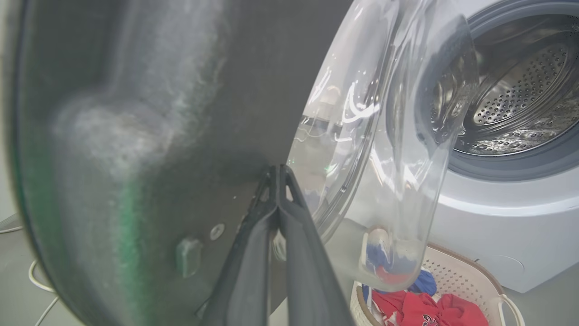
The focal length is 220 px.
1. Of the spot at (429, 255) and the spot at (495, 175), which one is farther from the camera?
spot at (429, 255)
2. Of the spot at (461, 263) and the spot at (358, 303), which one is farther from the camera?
spot at (461, 263)
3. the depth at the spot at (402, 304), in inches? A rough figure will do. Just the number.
18
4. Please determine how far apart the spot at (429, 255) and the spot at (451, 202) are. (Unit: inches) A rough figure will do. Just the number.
6
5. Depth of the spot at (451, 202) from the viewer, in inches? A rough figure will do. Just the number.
20
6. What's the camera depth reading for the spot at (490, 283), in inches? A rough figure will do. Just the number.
18
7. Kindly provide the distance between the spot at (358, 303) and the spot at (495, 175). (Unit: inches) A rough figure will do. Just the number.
15
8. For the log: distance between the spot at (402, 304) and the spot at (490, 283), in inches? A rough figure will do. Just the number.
8
